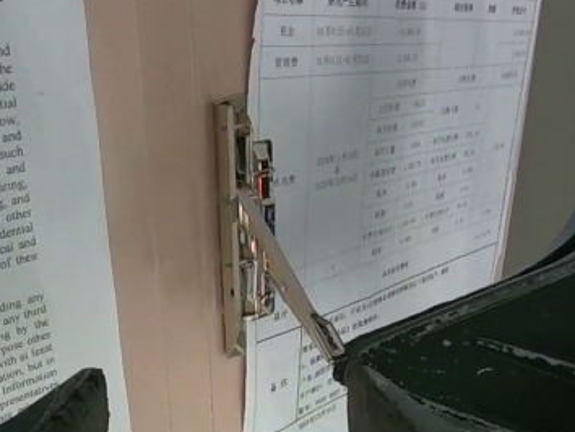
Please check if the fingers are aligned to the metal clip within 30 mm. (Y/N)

N.

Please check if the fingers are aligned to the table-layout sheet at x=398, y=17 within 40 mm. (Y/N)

N.

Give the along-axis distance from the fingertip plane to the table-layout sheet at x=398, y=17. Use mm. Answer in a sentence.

Counting only the direction the gripper points, the table-layout sheet at x=398, y=17 is ahead of the jaw tips by 175 mm.

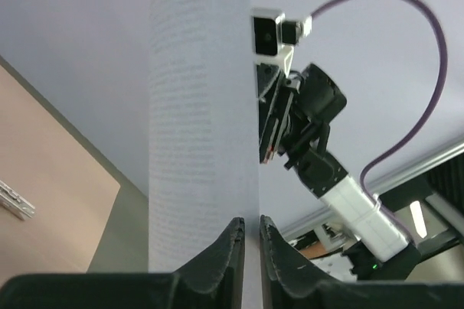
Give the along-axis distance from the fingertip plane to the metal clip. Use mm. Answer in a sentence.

Counting only the direction the gripper points, the metal clip is ahead of the jaw tips by 136 mm.

